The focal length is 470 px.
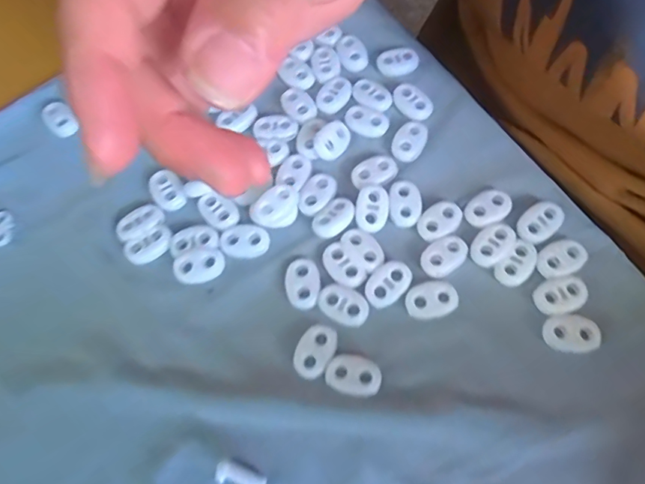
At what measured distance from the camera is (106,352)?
205 mm

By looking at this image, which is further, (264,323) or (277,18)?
(264,323)

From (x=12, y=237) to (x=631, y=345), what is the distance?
281 mm

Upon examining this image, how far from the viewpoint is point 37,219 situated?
24.0 centimetres

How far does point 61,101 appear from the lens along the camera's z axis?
261mm

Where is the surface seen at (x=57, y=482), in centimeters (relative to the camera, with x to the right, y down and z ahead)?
(-10.3, 9.3, 19.0)

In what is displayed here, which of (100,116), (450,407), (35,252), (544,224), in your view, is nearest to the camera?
(100,116)

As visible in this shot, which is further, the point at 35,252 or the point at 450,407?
the point at 35,252

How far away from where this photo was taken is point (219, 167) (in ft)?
0.404

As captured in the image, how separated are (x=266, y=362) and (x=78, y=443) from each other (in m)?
0.080

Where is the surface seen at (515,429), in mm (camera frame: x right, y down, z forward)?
(75, 73, 179)

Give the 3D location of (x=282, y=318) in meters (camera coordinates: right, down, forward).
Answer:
(-0.017, 0.033, 0.205)

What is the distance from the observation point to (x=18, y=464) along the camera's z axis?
0.193 m

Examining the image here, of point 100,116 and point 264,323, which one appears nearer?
point 100,116

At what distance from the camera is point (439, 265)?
0.203 metres

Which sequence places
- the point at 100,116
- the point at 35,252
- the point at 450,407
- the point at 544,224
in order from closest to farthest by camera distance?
the point at 100,116, the point at 450,407, the point at 544,224, the point at 35,252

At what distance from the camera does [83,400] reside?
0.652ft

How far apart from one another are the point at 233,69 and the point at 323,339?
0.120 meters

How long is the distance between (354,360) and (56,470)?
12.4 centimetres

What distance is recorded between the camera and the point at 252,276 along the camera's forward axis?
213mm

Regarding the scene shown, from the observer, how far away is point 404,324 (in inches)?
7.80

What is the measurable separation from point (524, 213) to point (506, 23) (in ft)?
0.277
